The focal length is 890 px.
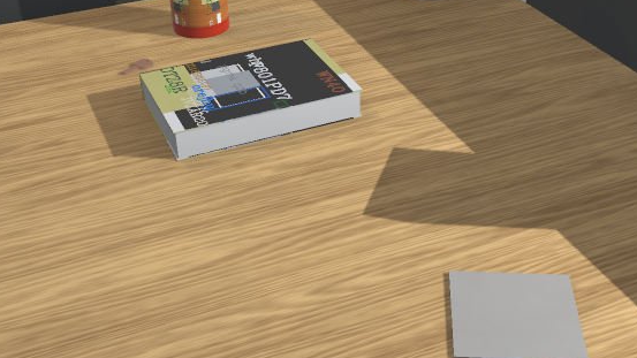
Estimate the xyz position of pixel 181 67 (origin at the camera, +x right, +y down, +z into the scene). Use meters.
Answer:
(-0.145, -0.118, 0.939)

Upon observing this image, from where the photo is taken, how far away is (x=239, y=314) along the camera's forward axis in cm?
66.7

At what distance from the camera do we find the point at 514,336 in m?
0.638

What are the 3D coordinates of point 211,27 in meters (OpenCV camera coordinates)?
(-0.129, -0.183, 1.067)

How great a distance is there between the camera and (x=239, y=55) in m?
0.958

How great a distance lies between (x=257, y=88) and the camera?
89.6cm

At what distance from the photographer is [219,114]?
33.60 inches

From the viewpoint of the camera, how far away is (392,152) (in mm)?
849

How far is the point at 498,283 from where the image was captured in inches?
26.99

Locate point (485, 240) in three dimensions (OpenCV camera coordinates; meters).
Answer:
(0.138, 0.050, 0.735)

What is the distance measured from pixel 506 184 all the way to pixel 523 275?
0.422 ft

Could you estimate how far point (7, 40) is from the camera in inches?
42.45

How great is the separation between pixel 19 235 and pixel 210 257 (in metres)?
0.169

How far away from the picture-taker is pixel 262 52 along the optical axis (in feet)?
3.163
